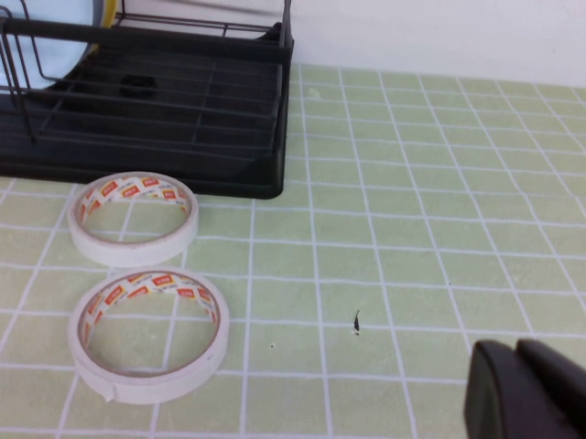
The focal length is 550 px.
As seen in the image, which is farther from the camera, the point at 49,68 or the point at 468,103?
the point at 468,103

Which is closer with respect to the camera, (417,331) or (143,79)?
(417,331)

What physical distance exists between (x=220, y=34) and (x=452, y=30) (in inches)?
10.91

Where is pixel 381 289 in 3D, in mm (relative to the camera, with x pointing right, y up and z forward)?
(65, -42, 399)

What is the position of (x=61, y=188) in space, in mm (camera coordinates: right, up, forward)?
(-183, 34, 446)

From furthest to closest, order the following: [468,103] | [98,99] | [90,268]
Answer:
[468,103]
[98,99]
[90,268]

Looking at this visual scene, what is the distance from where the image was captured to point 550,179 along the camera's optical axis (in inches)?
20.94

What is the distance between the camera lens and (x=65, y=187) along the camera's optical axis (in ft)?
1.468

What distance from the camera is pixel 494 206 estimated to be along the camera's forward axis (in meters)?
0.490

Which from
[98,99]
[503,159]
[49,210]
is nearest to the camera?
[49,210]

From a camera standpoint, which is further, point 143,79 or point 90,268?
point 143,79

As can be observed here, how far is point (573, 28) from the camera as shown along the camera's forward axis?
26.16 inches

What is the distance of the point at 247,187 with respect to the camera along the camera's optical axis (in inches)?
18.02

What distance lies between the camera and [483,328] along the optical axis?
38.1 centimetres

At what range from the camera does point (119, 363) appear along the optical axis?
33.1 cm

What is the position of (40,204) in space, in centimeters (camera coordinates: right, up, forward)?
(-19.2, 2.1, 42.9)

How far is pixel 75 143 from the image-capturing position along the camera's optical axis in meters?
0.437

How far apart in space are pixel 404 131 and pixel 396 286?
0.228m

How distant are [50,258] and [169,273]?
90 mm

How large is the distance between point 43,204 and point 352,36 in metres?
0.410

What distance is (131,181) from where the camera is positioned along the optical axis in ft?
1.444

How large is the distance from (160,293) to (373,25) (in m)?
0.441

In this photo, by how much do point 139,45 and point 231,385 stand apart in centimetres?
23.0
